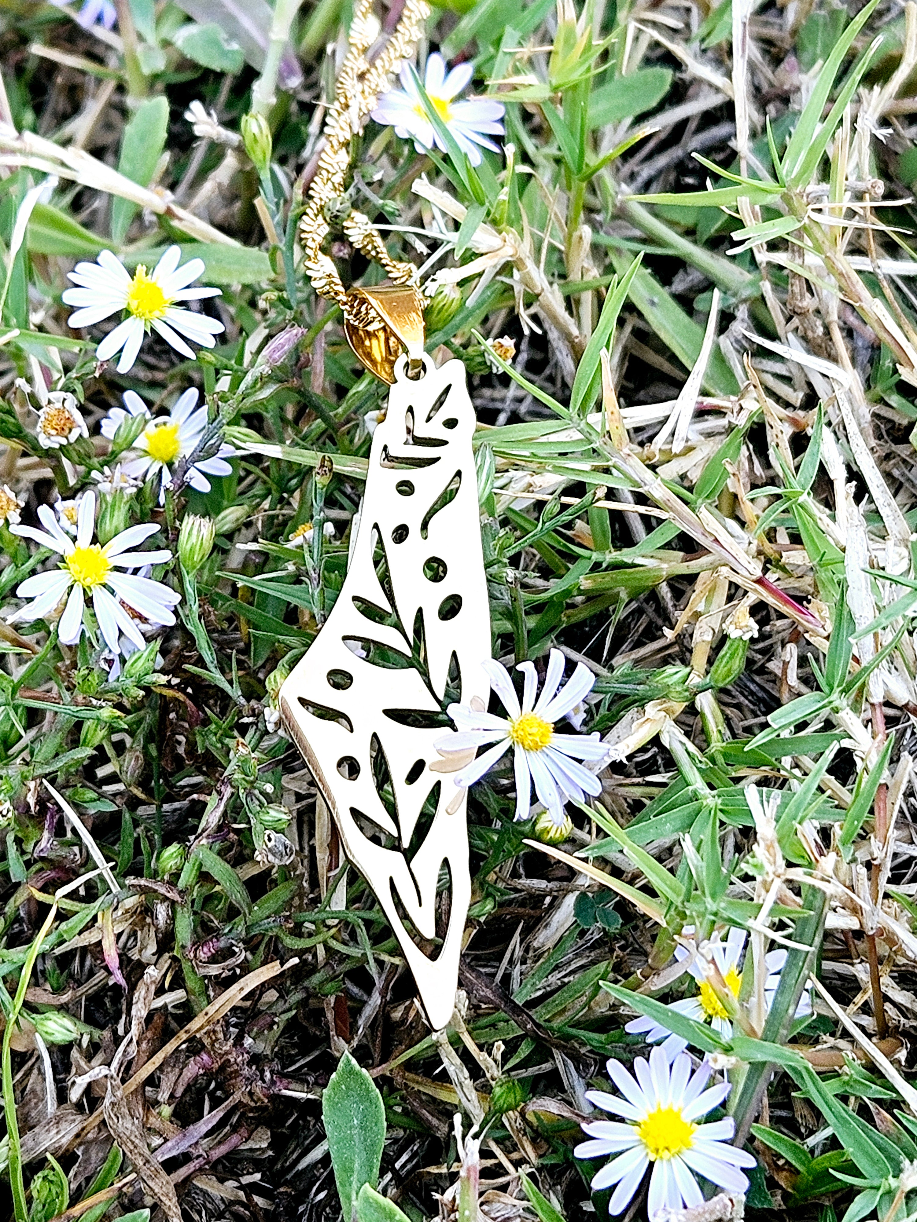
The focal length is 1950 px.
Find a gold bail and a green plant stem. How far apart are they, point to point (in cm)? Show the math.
Gold bail: pixel (385, 328), depth ≈ 18.3 cm
Green plant stem: pixel (782, 1008), depth ≈ 14.9 cm
Gap in the image plane ≈ 6.5 cm
Depth gap = 18.3 - 14.9 = 3.4 cm
Distance = √(gap in the image plane² + depth gap²) = √(6.5² + 3.4²) = 7.3 cm
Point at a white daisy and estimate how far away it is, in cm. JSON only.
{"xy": [708, 995], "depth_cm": 15.7}
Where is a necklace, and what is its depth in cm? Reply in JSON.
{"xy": [398, 579], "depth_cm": 16.8}
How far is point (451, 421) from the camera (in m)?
0.175
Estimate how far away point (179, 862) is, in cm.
16.3
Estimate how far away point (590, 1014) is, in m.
0.167
